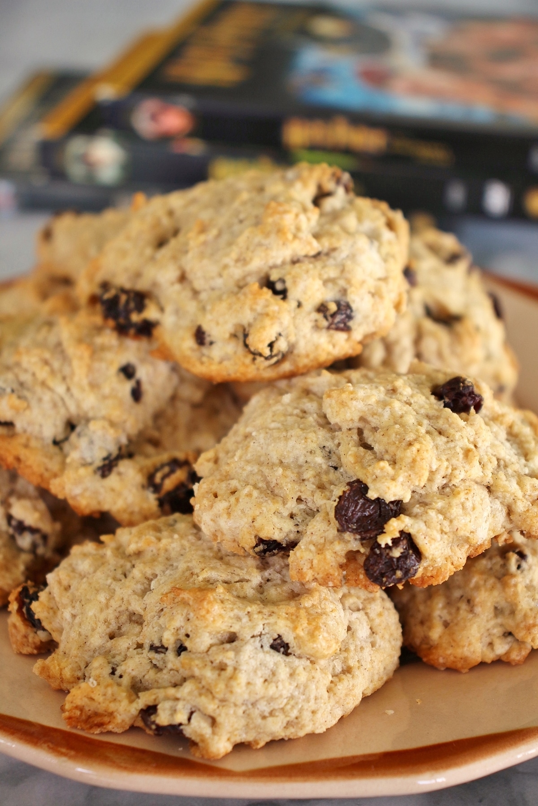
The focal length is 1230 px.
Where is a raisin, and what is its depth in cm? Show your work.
Pixel: (364, 512)
Opposite edges: (336, 504), (397, 516)
Apparent span = sqrt((397 - 336)**2 + (516 - 504)**2) = 62 px
Actual span ~ 1.2 cm
Distance from the camera = focal length * actual span / apparent span = 1230 * 1.2 / 62 = 23.8 cm
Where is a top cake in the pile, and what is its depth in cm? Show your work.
Pixel: (256, 273)
Opposite edges: (79, 288), (405, 259)
Apparent span = sqrt((405 - 79)**2 + (288 - 259)**2) = 327 px
Actual span ~ 7.1 cm
Distance from the camera = focal length * actual span / apparent span = 1230 * 7.1 / 327 = 26.7 cm
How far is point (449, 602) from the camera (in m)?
0.26
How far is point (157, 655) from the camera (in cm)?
23.3
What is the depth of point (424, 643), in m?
0.25
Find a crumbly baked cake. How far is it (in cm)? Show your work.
Pixel: (206, 640)
Opposite edges: (32, 615), (396, 663)
Apparent span = sqrt((396 - 32)**2 + (663 - 615)**2) = 367 px
Actual span ~ 7.0 cm
Distance from the camera = focal length * actual span / apparent span = 1230 * 7.0 / 367 = 23.5 cm
